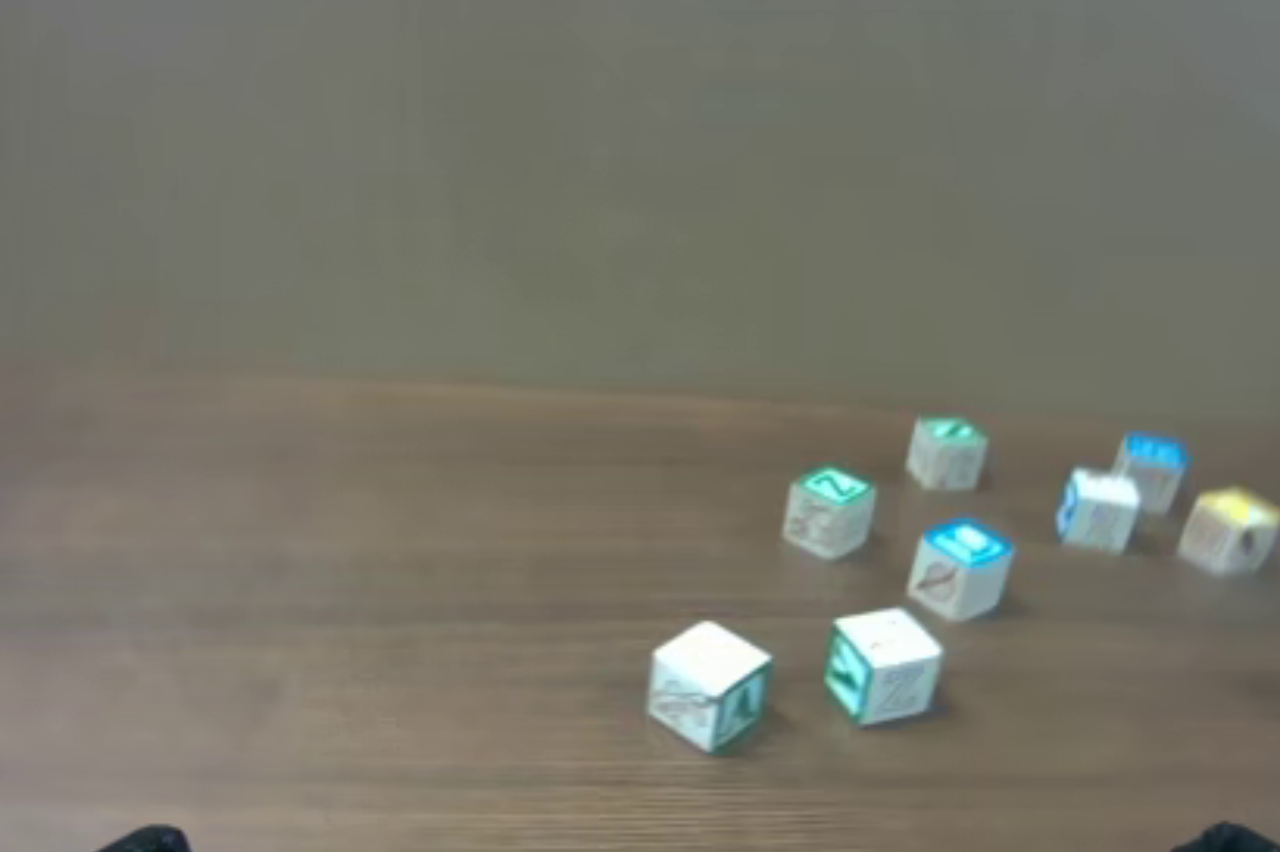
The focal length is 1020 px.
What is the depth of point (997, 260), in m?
0.61
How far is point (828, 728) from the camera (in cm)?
37.1
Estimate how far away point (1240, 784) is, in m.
0.37
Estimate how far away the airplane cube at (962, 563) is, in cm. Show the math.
Real size ~ 4.1 cm
Edges: (938, 613), (980, 529)
Size in pixels = sqrt((980 - 938)**2 + (613 - 529)**2) = 94 px
Distance from the camera = focal length * real size / size in pixels = 1020 * 4.1 / 94 = 44.5 cm
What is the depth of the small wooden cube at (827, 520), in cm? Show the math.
Real size ~ 4.1 cm
Edges: (822, 556), (836, 470)
Size in pixels = sqrt((836 - 822)**2 + (556 - 470)**2) = 87 px
Distance from the camera = focal length * real size / size in pixels = 1020 * 4.1 / 87 = 48.1 cm
